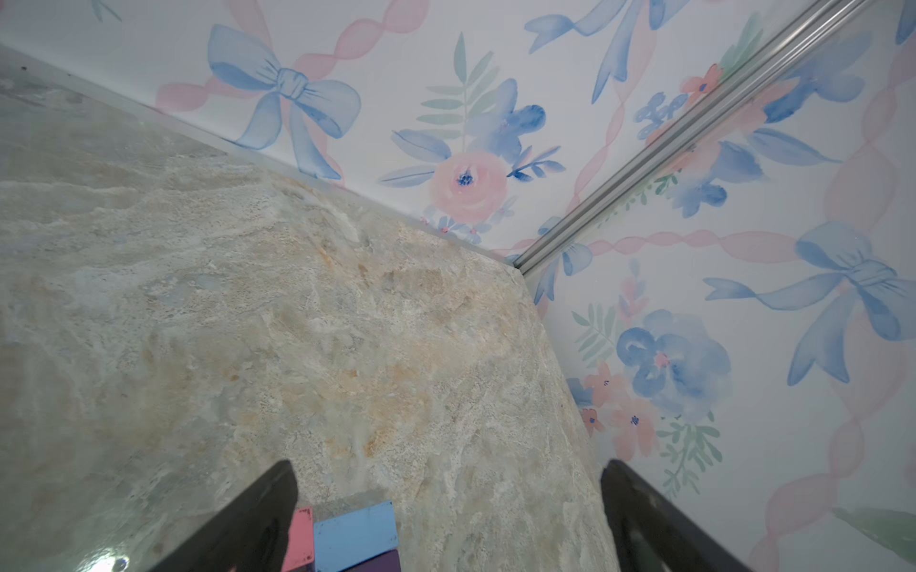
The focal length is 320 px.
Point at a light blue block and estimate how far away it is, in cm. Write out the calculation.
Location: (354, 537)
Endpoints: (314, 551), (396, 527)
Size in pixels = √((396 - 314)² + (551 - 527)²) = 85 px
Actual size ≈ 5.7 cm
Distance = focal length · actual size / size in pixels = 320 · 5.7 / 85 = 21.5 cm
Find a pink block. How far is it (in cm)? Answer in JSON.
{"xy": [300, 551], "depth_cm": 19.6}
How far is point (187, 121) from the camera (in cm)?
33.3
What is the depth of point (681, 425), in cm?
46.1
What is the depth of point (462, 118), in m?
0.422
